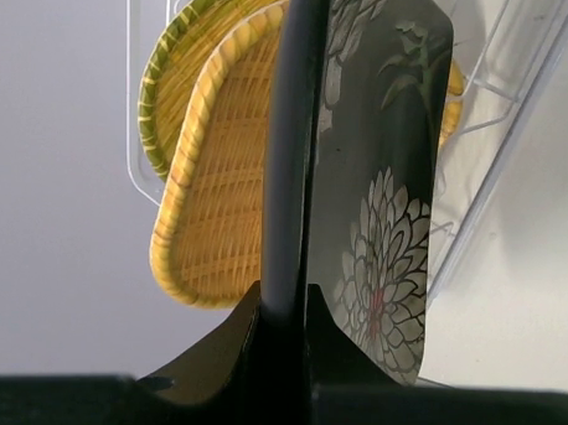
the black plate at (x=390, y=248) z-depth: 19.5 cm
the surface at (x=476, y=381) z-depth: 40.3 cm
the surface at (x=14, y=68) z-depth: 39.7 cm
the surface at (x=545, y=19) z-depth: 28.9 cm
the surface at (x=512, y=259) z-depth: 34.9 cm
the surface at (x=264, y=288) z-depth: 11.0 cm
